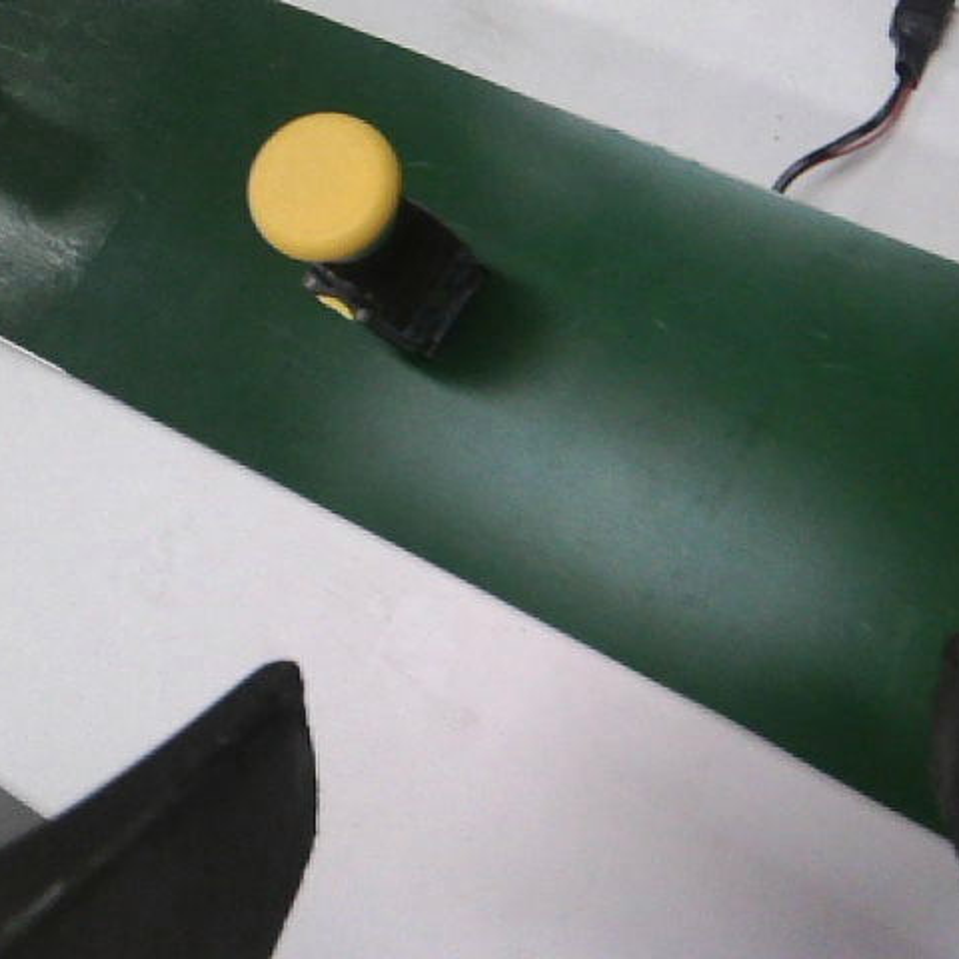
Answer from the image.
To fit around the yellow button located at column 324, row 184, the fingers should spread 0.038 m.
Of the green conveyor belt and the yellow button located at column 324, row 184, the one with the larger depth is the green conveyor belt.
